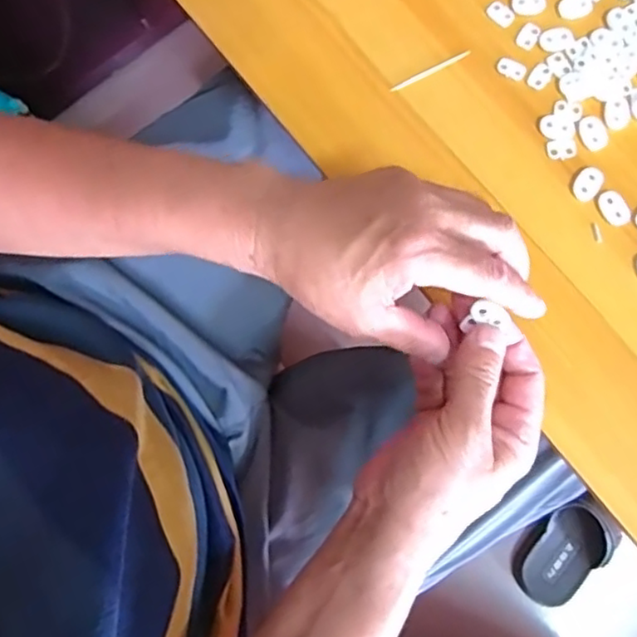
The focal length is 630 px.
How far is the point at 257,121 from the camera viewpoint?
1.631ft

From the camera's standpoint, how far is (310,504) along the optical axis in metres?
0.453

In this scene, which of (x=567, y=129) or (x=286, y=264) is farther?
(x=567, y=129)

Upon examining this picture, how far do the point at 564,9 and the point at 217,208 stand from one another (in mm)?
281

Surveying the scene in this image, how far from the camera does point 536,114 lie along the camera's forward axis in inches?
15.54

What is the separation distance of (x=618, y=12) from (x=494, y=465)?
0.316m

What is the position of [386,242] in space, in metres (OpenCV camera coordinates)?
(0.033, -0.036, 0.295)

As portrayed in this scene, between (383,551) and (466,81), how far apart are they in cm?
29.5

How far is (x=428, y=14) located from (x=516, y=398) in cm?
27.0

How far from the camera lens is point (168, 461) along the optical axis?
1.288ft

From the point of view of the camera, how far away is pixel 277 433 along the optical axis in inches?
19.04

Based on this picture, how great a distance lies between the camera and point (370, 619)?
31.3 cm

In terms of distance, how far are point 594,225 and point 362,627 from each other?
26.6cm

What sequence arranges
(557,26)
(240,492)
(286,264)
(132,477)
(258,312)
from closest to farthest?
1. (286,264)
2. (132,477)
3. (557,26)
4. (240,492)
5. (258,312)

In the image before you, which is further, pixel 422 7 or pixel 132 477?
pixel 422 7

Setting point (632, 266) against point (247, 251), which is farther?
point (632, 266)

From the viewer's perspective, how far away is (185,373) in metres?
0.477

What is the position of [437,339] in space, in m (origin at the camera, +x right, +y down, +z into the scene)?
(0.065, 0.011, 0.338)

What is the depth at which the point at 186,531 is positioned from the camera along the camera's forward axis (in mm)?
386

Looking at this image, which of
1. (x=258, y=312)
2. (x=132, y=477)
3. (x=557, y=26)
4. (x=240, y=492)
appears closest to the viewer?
(x=132, y=477)

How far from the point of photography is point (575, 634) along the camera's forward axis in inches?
39.57

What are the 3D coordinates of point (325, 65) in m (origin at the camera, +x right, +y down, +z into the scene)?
(0.004, -0.172, 0.411)

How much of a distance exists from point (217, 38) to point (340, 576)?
0.343m
